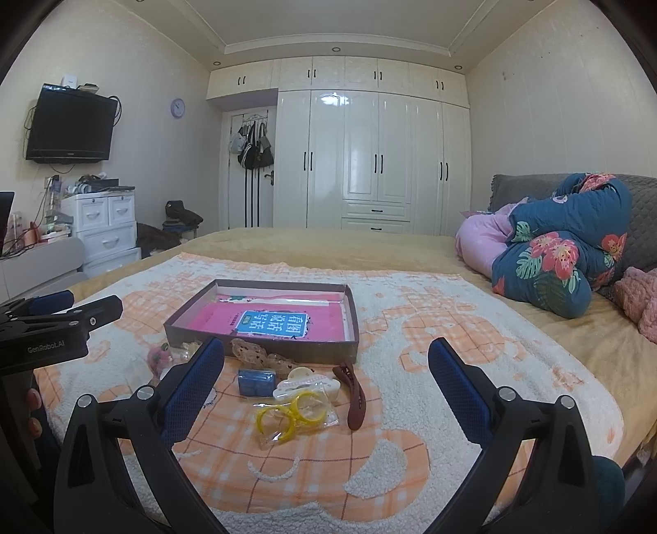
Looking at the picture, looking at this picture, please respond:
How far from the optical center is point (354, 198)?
9.075 ft

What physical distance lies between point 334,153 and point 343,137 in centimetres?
22.4

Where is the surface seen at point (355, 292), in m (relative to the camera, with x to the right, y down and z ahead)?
(0.070, 0.053, 0.592)

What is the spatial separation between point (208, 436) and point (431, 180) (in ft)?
9.95

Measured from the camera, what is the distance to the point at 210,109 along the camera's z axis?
8.670 ft

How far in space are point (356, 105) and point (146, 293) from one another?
288.8cm

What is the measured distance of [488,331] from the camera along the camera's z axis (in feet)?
1.32

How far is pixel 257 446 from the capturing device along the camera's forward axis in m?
0.19

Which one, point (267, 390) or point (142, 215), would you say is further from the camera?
point (142, 215)

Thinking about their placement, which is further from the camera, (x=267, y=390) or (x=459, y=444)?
(x=267, y=390)

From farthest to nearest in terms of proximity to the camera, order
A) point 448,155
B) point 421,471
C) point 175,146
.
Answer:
point 448,155 > point 175,146 > point 421,471

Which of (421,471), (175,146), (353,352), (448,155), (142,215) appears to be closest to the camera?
(421,471)

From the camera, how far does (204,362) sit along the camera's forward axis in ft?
0.27

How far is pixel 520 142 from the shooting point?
4.994ft

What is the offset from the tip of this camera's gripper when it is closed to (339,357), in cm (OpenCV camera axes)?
(1.7, 8.4, 20.7)

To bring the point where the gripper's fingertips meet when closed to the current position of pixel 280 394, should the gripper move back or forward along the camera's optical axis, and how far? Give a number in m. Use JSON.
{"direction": "forward", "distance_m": 0.108}

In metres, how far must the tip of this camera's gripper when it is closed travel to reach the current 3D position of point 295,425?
0.14

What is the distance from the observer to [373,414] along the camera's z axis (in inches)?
9.33

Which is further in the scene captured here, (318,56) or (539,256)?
(318,56)

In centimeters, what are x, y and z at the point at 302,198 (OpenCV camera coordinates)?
(-27.0, -81.9, 280.1)

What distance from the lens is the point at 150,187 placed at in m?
1.90

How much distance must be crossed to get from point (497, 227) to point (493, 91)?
2.25m

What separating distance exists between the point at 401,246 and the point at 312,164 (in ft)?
6.07

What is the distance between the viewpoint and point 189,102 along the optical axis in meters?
2.16

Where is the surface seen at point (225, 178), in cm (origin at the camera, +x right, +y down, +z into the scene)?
(-146.3, -133.9, 328.8)

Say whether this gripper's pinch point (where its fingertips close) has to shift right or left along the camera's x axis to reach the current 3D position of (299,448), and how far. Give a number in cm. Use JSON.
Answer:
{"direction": "left", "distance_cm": 2.6}

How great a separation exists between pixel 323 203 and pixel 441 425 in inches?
108.67
